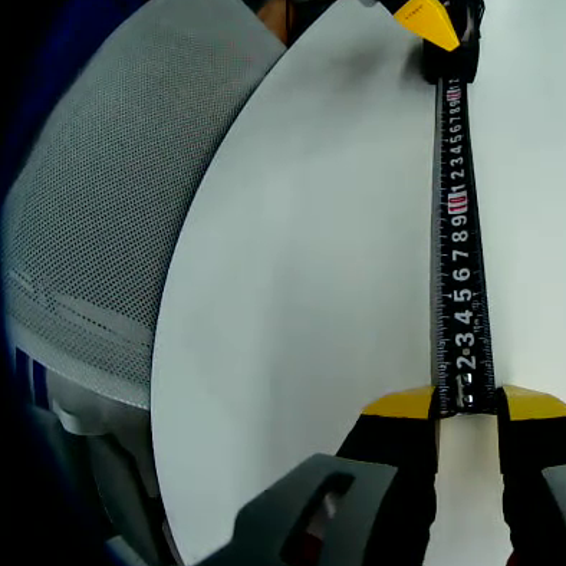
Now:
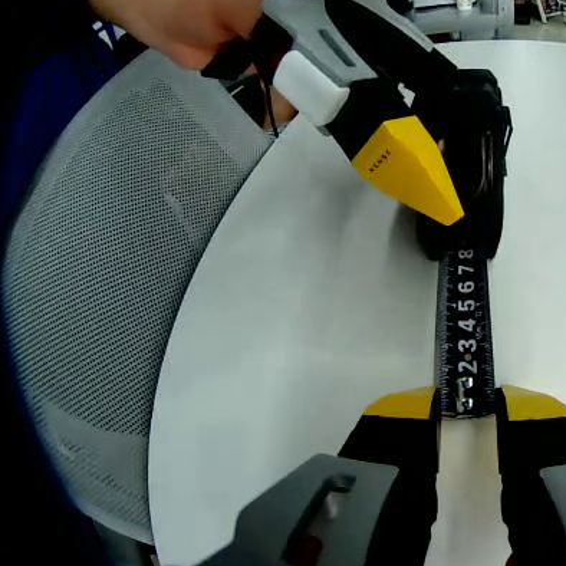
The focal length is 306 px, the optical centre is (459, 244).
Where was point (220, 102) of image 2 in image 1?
[245, 20]
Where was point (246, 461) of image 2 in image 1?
[276, 236]
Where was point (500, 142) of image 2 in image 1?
[475, 8]
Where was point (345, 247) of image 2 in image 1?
[365, 88]
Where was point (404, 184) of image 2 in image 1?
[420, 21]
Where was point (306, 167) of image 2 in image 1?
[324, 55]
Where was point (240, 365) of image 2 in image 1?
[278, 170]
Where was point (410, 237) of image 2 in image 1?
[413, 78]
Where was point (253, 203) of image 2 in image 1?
[280, 82]
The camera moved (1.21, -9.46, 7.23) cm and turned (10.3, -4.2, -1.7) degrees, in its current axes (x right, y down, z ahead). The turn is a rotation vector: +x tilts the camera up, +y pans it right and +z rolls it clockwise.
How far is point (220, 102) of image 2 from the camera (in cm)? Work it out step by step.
In image 1: (245, 20)
Lens distortion: too large to triangulate
Estimated depth ≈ 22.6 cm
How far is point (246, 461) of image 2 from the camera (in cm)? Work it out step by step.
In image 1: (276, 236)
Lens distortion: too large to triangulate
Estimated depth ≈ 10.1 cm
